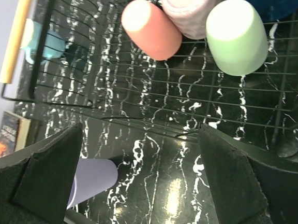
**Question:** Should the end effector go left or right so it's aligned with the pale green cup at (237, 36)?
**Answer:** right

**Question:** How much more must the gripper move forward for its fingers to be level with the pale green cup at (237, 36)?
**Answer:** roughly 4.5 inches

**Question:** Say how far the tool tip is from the salmon pink cup at (151, 29).
**Answer:** roughly 8.2 inches

